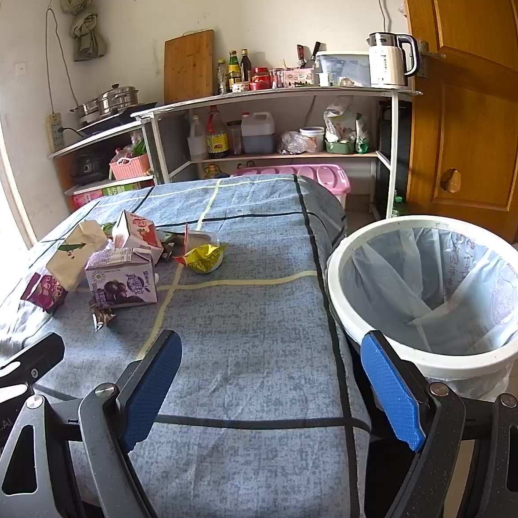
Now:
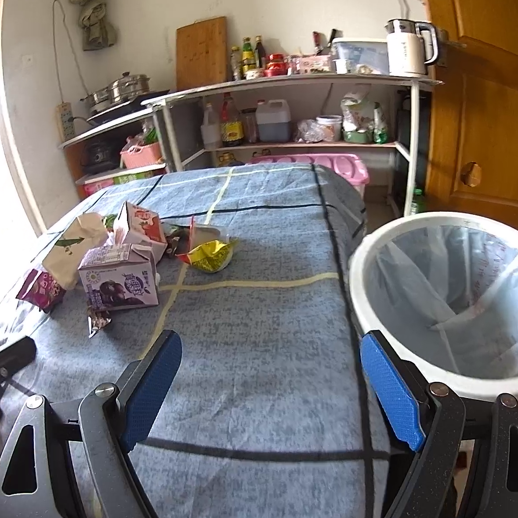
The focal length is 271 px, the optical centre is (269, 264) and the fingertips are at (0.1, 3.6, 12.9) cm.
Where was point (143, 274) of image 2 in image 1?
[144, 274]
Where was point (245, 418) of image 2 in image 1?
[238, 393]
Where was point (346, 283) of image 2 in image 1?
[324, 280]
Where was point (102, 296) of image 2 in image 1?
[105, 295]
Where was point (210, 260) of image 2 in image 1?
[203, 261]
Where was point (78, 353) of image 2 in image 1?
[84, 347]
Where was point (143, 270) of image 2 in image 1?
[144, 270]
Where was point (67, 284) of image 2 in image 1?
[70, 286]
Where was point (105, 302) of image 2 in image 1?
[108, 300]
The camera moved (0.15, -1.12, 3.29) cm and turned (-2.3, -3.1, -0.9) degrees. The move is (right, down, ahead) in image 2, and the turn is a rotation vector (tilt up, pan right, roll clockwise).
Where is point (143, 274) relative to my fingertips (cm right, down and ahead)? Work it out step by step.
Match in image 1: (144, 274)
Lens distortion: small
With the camera's turn undone = (144, 274) rotated by (2.3, 3.1, 0.9) degrees = (161, 261)
Disparity in x = 161 - 143 = 18 px
Pixels from centre = 161 - 269 = -108 px
Depth = (focal length × move right - pixels from centre × move ahead) / disparity = (271 × 0.15 - (-108) × 3.29) / 18 = (40.65 - (-355.32)) / 18 = 395.97 / 18 = 22.0 cm
Right of the camera ≈ -11.1 cm
Down from the camera ≈ 0.9 cm
Offset = (right, down, depth) - fingertips = (-11.1, 0.9, 22.0) - (0.1, 3.6, 12.9) = (-11.2, -2.7, 9.1) cm
Between the fingers? no
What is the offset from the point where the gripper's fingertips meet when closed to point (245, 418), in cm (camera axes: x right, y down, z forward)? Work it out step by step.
Match in image 1: (238, 393)
Lens distortion: too large to triangulate
Estimated depth ≈ 14.8 cm
Right of the camera ≈ -1.5 cm
Down from the camera ≈ 9.5 cm
Offset = (right, down, depth) - fingertips = (-1.5, 9.5, 14.8) - (0.1, 3.6, 12.9) = (-1.6, 5.9, 1.9) cm
Between the fingers? no
